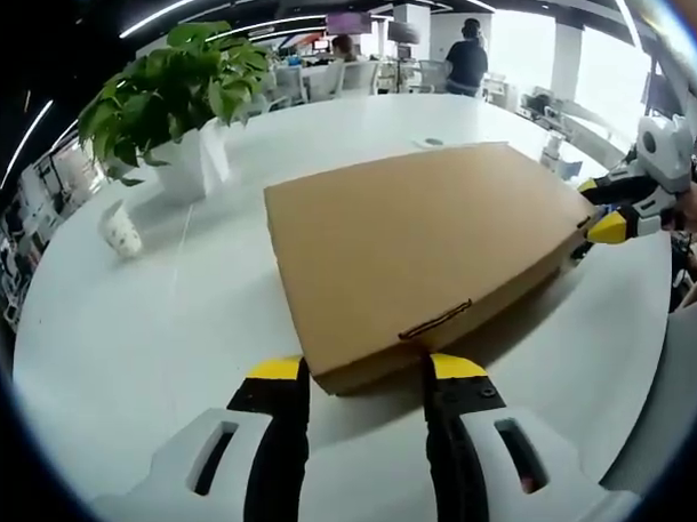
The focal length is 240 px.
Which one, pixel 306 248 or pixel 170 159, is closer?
pixel 306 248

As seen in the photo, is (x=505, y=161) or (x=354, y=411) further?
(x=505, y=161)

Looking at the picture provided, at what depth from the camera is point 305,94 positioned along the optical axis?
2.362 meters

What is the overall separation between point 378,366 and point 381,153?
401mm

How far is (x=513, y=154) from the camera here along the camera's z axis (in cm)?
21.0

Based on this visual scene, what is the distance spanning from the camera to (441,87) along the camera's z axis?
2.185 metres

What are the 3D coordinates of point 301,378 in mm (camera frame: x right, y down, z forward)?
(-21, 50, 94)

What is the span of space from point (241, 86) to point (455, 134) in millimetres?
487

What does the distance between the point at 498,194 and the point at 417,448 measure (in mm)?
202

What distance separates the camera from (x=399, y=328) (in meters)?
0.101

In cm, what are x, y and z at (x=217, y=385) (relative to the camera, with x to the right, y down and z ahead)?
(-11.5, 10.8, 16.8)

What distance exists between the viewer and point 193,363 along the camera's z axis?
0.180m

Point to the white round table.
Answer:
[145, 318]

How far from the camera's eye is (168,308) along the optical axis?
0.221 m

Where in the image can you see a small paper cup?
(120, 227)

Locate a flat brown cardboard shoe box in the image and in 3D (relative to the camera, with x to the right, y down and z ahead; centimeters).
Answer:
[424,245], at (4.2, -0.9, 13.1)

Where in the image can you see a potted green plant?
(174,96)

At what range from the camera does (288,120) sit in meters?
0.645

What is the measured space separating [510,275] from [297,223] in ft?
0.433

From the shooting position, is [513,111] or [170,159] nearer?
[170,159]

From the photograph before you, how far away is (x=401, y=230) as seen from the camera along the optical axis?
0.139m
